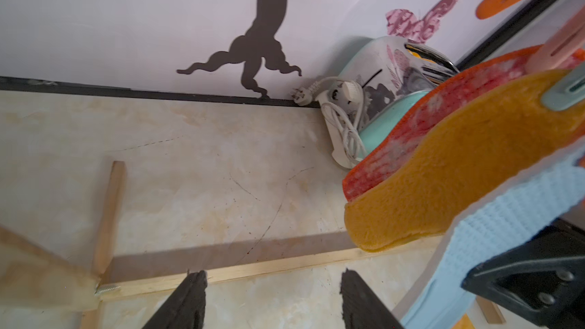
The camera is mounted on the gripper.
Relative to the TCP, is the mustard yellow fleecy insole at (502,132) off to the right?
yes
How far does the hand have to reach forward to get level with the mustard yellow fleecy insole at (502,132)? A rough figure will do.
~6cm
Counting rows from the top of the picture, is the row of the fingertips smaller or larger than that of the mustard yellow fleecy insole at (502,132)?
larger
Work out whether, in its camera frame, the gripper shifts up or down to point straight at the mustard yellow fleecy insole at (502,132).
up
